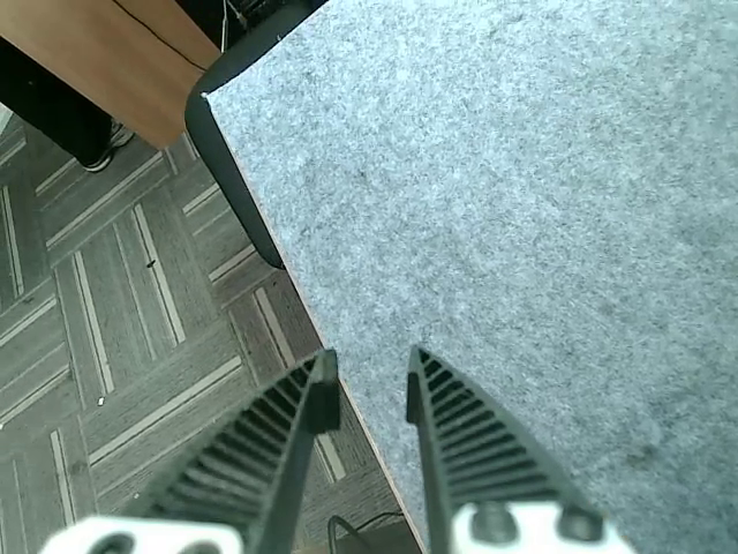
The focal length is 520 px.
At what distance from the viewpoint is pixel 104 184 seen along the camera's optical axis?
1.54 meters

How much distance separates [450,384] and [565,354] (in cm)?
18.7

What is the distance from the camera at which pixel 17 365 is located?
4.723 feet

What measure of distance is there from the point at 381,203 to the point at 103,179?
145.1 cm

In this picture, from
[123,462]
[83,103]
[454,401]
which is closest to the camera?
[454,401]

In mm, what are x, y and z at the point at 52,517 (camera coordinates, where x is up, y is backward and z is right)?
(-563, -1222, -739)

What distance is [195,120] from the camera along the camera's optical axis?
89.4cm

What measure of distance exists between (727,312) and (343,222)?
8.87 inches

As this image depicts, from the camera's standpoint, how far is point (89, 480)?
1.22 m

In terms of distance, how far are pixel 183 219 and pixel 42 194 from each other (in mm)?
624

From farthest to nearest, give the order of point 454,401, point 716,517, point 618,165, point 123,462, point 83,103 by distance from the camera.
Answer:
point 83,103 → point 123,462 → point 618,165 → point 716,517 → point 454,401

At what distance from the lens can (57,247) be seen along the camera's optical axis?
1537mm

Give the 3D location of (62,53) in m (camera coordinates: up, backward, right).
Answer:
(0.500, -1.162, -0.678)

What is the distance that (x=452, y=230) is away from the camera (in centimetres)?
32.4

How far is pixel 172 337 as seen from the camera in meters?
1.26

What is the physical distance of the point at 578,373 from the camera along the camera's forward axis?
0.27 metres

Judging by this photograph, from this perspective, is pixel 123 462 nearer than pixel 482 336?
No

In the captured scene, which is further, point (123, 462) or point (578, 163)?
point (123, 462)

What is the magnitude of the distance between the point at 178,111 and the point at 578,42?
1.30 m

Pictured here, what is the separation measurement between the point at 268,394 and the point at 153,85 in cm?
141.9

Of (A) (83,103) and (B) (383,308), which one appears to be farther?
(A) (83,103)

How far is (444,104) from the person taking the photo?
35.4cm

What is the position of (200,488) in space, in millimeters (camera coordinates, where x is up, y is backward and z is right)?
(-34, -84, -27)
